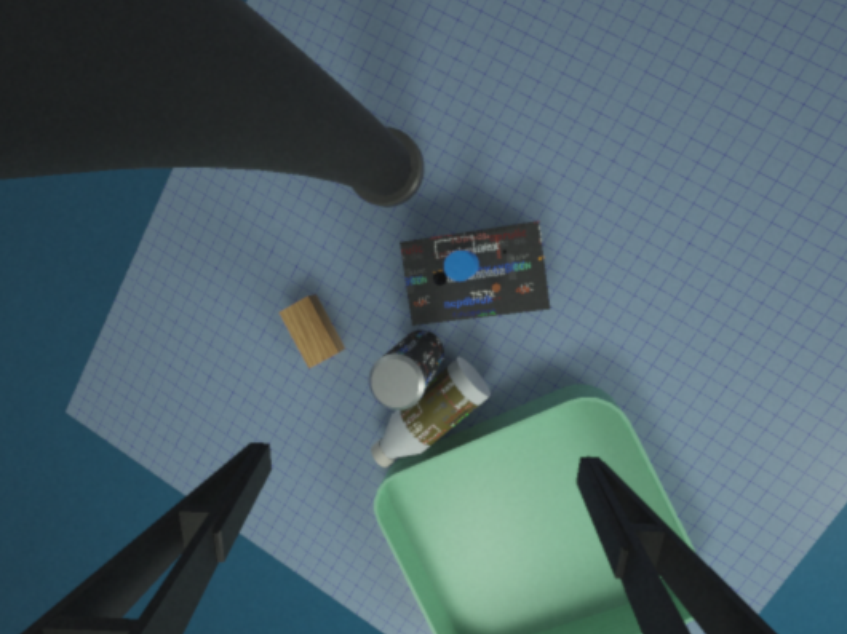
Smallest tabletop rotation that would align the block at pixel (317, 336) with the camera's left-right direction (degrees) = 61
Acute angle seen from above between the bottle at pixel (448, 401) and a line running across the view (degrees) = 43
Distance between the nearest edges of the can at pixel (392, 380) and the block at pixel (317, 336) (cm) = 7.2
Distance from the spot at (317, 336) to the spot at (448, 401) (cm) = 17.7
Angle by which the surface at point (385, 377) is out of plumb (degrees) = 90
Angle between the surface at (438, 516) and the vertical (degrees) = 90
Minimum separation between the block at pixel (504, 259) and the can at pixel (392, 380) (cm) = 1.2
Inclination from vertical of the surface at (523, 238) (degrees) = 90
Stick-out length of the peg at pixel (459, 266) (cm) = 6.0
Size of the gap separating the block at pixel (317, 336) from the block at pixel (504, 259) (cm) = 10.3
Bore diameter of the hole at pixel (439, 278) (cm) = 1.6
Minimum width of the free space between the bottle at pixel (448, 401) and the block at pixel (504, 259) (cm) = 4.5
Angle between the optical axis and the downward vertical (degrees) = 14
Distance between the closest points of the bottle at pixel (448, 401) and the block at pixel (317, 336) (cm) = 9.7
